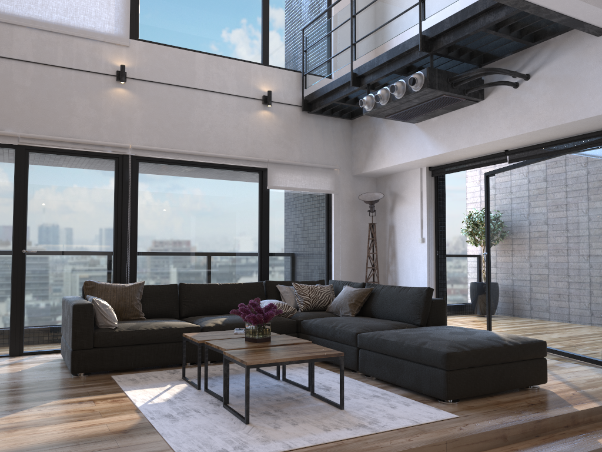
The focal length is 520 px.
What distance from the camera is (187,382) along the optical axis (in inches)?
155

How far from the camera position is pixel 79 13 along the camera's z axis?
5.37m

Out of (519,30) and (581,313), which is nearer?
(519,30)

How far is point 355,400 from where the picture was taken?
11.3 feet

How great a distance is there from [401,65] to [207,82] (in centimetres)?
227

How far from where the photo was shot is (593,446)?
2.90 m

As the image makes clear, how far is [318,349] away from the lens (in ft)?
11.0

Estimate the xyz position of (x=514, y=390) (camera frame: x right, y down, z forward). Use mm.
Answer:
(1532, 1120, 3737)

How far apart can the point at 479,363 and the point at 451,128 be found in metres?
2.75

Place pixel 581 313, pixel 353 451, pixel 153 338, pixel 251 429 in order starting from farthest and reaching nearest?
pixel 581 313 > pixel 153 338 > pixel 251 429 > pixel 353 451

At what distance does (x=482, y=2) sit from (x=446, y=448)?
3.33 metres

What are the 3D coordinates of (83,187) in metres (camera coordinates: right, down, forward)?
(-2.25, -0.48, 5.40)

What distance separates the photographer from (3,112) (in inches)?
197

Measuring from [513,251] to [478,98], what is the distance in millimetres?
1960

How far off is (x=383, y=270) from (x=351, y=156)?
1.58 metres

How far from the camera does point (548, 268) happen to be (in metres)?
5.41

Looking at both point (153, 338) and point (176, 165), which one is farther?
point (176, 165)

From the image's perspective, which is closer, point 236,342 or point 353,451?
point 353,451

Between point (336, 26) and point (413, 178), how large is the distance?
202 centimetres

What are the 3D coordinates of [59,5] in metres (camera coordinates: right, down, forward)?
(-2.45, -2.31, 5.28)

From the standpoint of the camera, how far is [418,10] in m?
4.76

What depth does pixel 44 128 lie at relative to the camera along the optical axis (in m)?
5.17

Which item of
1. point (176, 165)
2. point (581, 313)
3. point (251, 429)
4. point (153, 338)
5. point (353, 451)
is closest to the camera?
point (353, 451)
